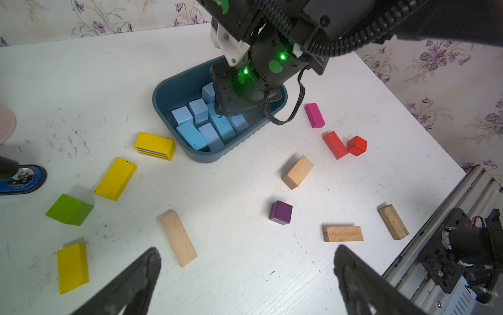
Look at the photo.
the yellow block located at (114, 182) est. width ... 3 centimetres.
the plain wood block located at (180, 243) size along longest axis ... 7 centimetres.
nearest to cam (the yellow block located at (114, 182)|the dark teal bin) ... The yellow block.
the plain wood block located at (180, 243) camera depth ... 27 centimetres.
